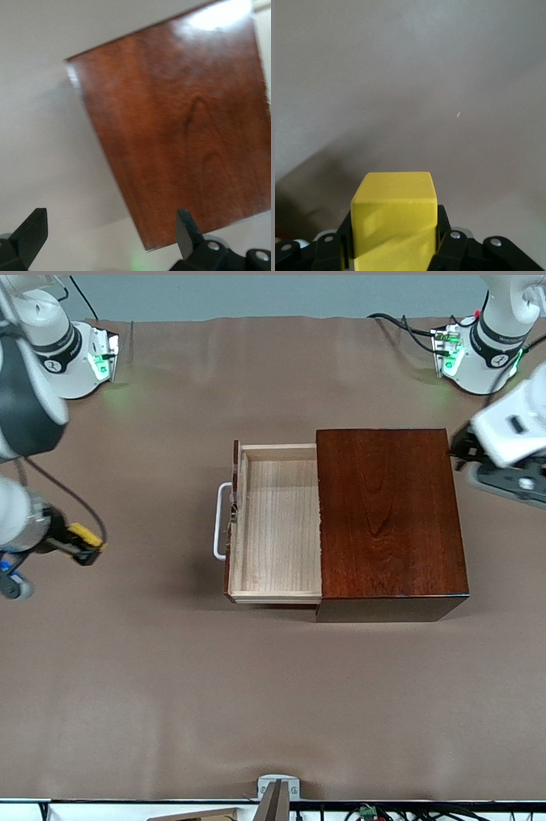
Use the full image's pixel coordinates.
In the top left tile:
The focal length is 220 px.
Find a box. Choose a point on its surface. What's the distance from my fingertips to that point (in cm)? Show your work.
Where the fingertips would meet: at (111, 220), depth ≈ 16.4 cm
Box: at (185, 118), depth ≈ 32.3 cm
Forward = object depth - fingertip depth = 32.3 - 16.4 = 15.9 cm
Right of the fingertips ≈ 10.0 cm
Down from the fingertips ≈ -9.0 cm
Distance = sqrt(forward^2 + right^2 + down^2) = sqrt(15.9^2 + 10.0^2 + (-9.0)^2) = 20.8 cm
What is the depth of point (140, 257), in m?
0.65
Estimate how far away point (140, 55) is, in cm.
29.9
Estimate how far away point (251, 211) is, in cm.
36.8
